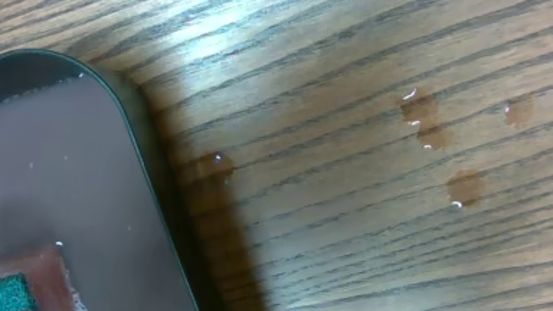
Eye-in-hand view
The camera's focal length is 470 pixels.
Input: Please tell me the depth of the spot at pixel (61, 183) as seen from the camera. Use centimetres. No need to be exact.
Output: It's roughly 17cm from the lens.
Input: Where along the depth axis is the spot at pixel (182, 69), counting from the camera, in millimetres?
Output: Looks like 162mm.
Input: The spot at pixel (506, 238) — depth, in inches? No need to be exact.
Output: 7in.
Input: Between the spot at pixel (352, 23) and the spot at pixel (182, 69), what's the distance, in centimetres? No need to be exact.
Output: It comes to 6cm.
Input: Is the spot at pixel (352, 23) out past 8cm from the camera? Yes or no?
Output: Yes.
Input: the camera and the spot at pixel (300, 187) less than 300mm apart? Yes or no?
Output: Yes.
